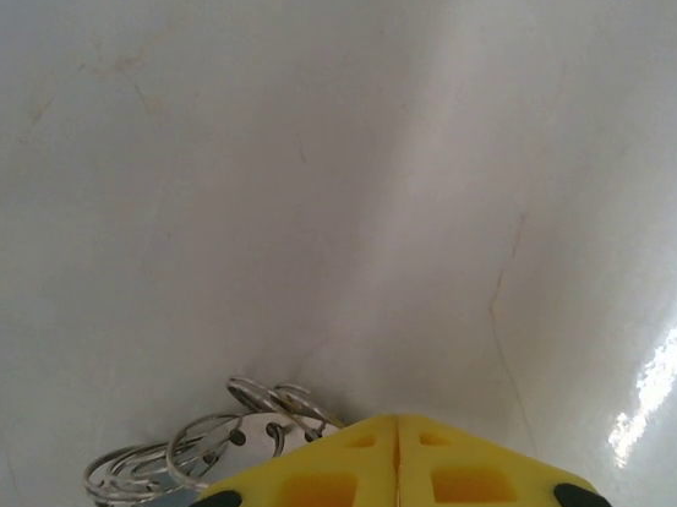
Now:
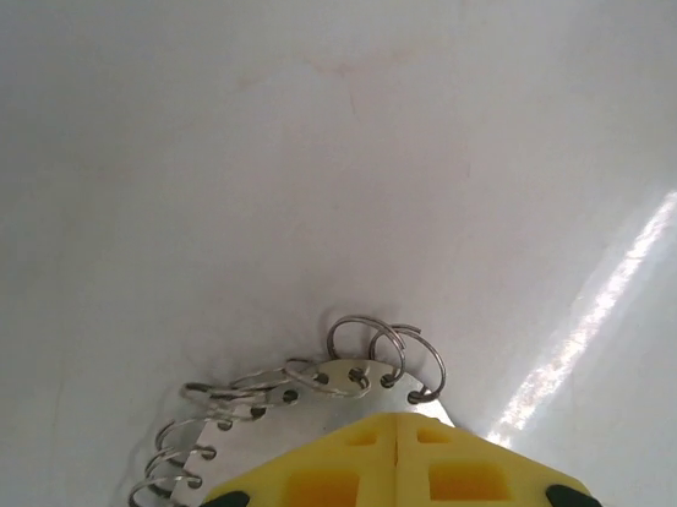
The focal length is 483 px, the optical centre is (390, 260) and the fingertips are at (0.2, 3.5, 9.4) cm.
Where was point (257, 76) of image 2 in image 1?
[47, 99]
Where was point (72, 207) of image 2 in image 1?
out of view
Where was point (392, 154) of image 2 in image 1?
[208, 156]
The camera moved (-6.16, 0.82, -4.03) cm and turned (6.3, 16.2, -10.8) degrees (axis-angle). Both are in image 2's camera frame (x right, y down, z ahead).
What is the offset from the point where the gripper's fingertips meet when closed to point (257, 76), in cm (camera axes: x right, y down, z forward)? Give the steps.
Same point in image 1: (47, 99)
Lens distortion: small
With the camera's turn undone = (47, 99) rotated by (-6.3, -16.2, 10.8) degrees = (-147, 30)
Disparity in x = -147 - 257 = -404 px
Pixels from centre = -147 - 390 = -537 px
Depth = (focal length * move right - pixels from centre * move ahead) / disparity = (483 * (-6.16) - (-537) * (-4.03)) / (-404) = (-2975.28 - 2164.11) / (-404) = -5139.39 / (-404) = 12.7 cm
Right of the camera = (x - centre x) * depth / focal length = (257 - 390) * 12.7 / 483 = -3.5 cm
Down from the camera = (y - centre y) * depth / focal length = (76 - 260) * 12.7 / 483 = -4.8 cm
From the fingertips = (right, down, depth) - fingertips = (-3.5, -4.8, 12.7) - (0.2, 3.5, 9.4) = (-3.7, -8.3, 3.3) cm
Between the fingers? no
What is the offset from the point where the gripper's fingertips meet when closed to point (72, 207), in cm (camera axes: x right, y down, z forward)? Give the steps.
Same point in image 1: out of view, so can't triangulate
Estimated depth ≈ 13.1 cm
Right of the camera = (x - centre x) * depth / focal length = (72 - 390) * 13.1 / 483 = -8.6 cm
Down from the camera = (y - centre y) * depth / focal length = (207 - 260) * 13.1 / 483 = -1.4 cm
From the fingertips = (right, down, depth) - fingertips = (-8.6, -1.4, 13.1) - (0.2, 3.5, 9.4) = (-8.8, -4.9, 3.7) cm
Between the fingers? no
